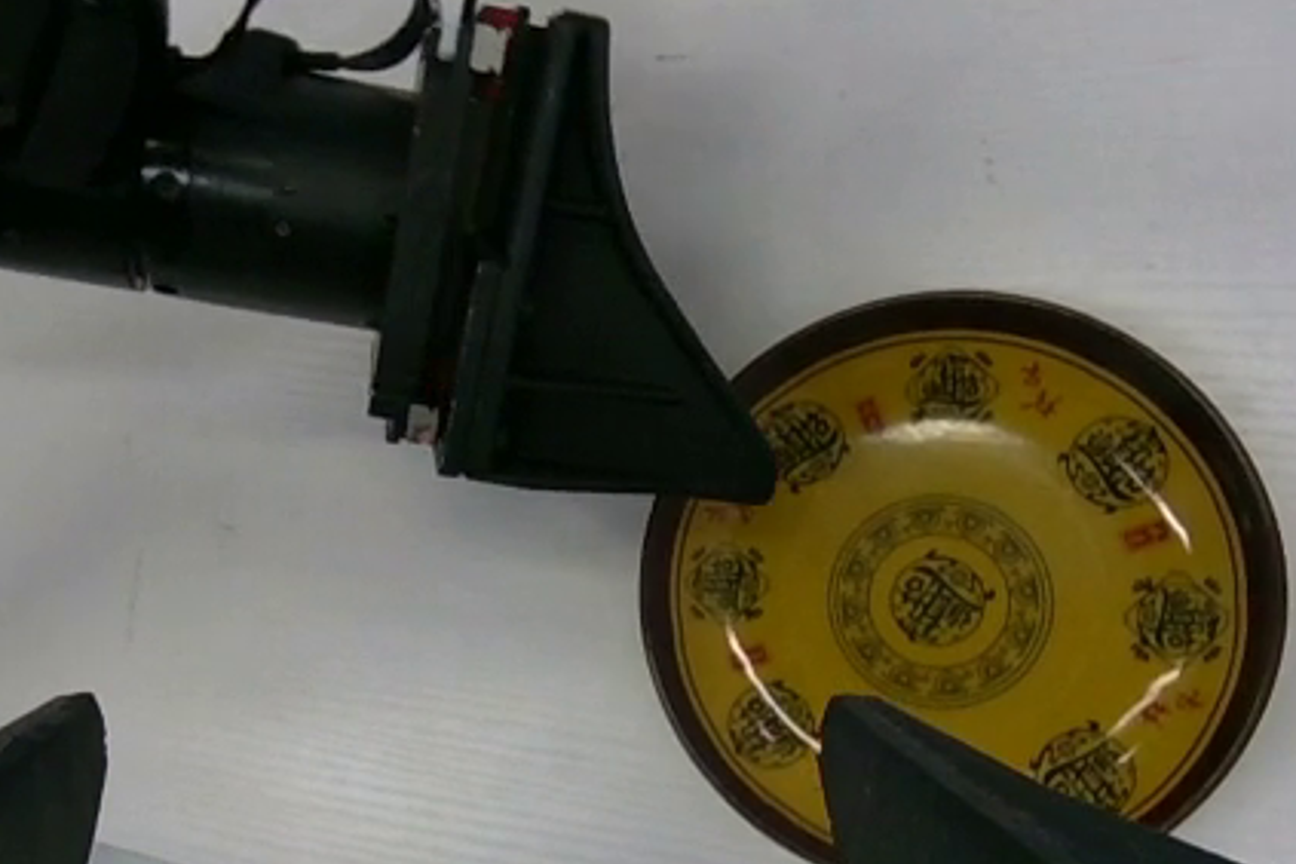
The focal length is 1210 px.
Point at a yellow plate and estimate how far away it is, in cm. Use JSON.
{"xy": [1018, 537], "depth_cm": 30.2}
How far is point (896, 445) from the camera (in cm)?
31.6
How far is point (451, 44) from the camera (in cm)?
22.8
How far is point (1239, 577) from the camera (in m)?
0.277
